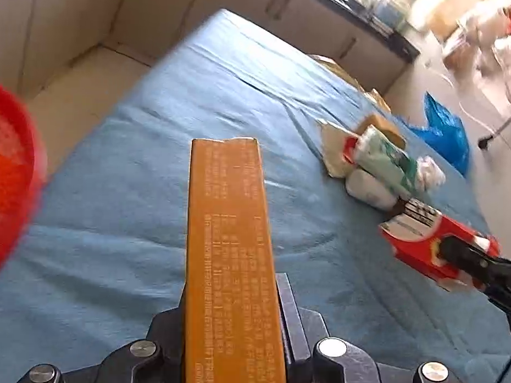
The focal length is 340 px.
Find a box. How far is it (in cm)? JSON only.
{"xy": [235, 367], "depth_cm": 7.5}
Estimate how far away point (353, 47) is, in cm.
145.5
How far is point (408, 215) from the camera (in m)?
0.266
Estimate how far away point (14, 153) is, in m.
0.190
